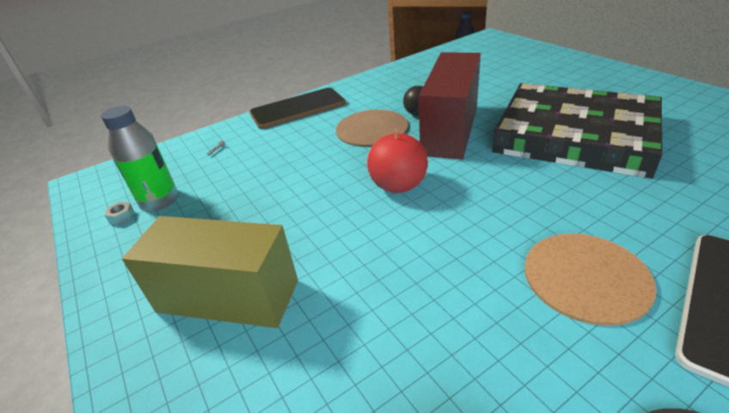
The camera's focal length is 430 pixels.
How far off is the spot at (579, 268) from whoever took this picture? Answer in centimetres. 37.5 cm from the camera.
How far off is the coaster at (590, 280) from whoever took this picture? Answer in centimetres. 36.4 cm from the camera.
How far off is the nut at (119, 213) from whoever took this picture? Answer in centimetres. 48.9 cm from the camera.
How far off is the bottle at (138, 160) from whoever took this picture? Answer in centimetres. 47.0 cm from the camera.
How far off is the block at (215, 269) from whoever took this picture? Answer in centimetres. 32.8 cm from the camera.
